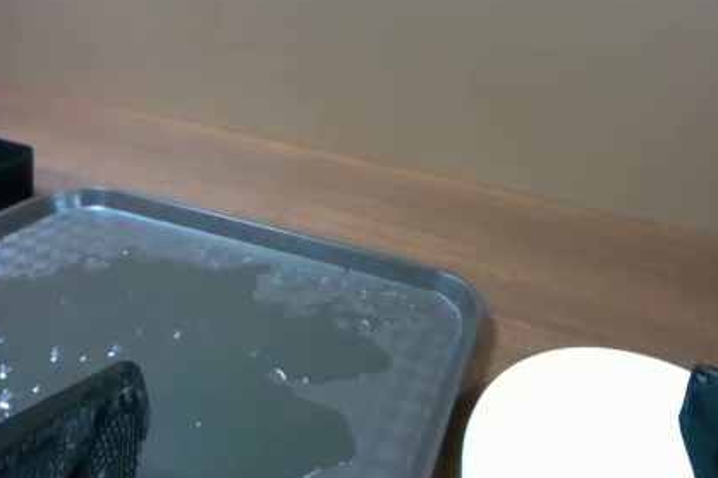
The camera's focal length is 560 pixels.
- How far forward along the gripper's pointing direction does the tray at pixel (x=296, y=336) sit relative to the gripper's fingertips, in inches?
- It's 9.1 in.
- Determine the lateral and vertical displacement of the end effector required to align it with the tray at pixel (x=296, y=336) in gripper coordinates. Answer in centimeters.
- Go 8.4 cm left and 18.1 cm down.
